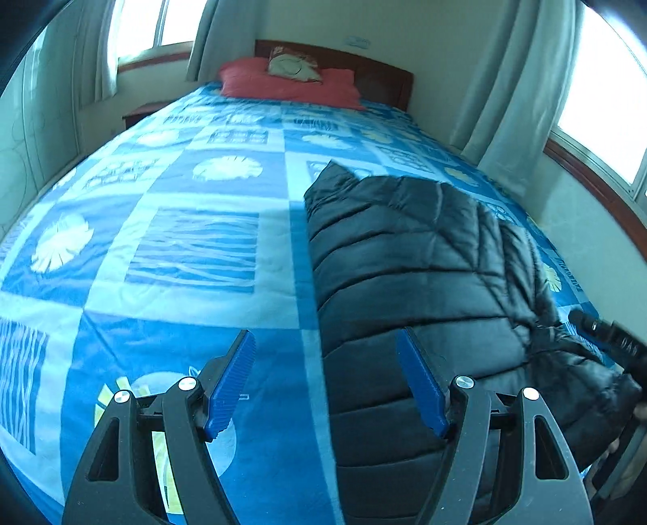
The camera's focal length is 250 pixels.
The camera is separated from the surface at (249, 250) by 28.5 cm.
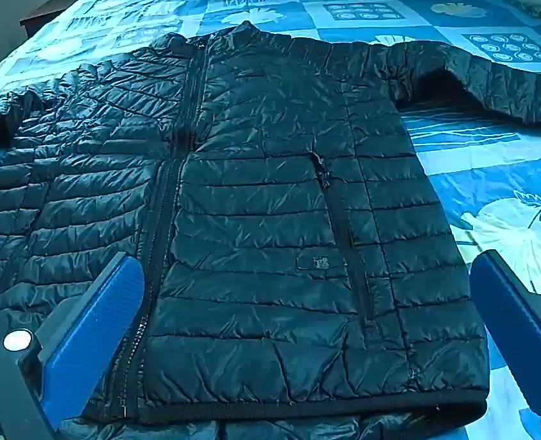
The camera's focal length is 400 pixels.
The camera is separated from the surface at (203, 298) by 28.1 cm.
